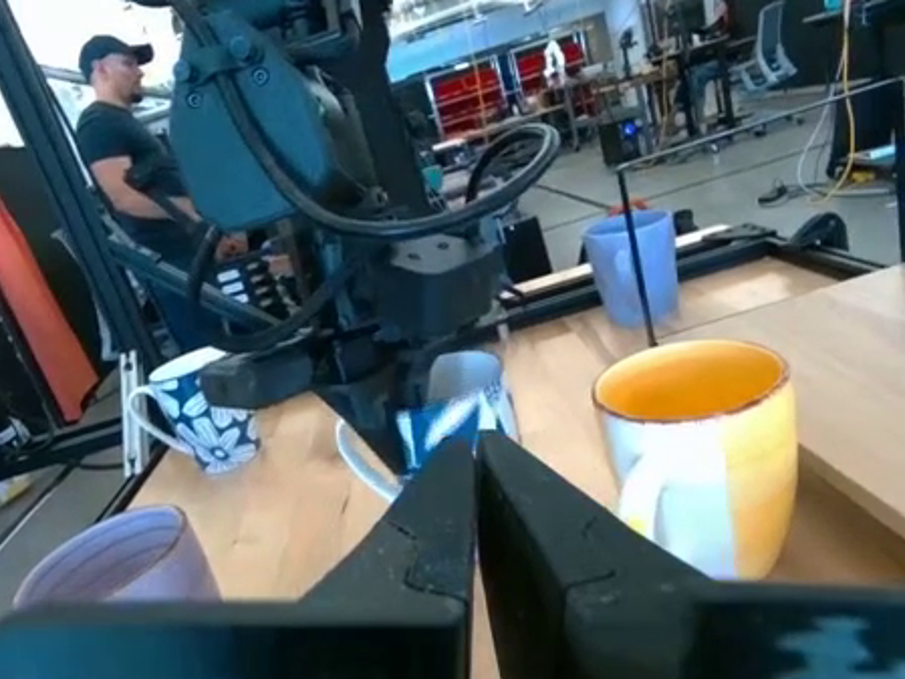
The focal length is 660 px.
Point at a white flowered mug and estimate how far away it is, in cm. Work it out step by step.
Pixel: (216, 432)
Opposite edges: (166, 362), (217, 472)
Apparent size = √((217 - 166)² + (472 - 362)²) = 121 px
Real size ≈ 11.5 cm
Depth = focal length × real size / apparent size = 660 × 11.5 / 121 = 62.7 cm
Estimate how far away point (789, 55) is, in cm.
441.9
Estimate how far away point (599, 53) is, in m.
4.655
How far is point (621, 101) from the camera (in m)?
4.756
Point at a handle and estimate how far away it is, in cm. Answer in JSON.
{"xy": [172, 442], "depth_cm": 63.7}
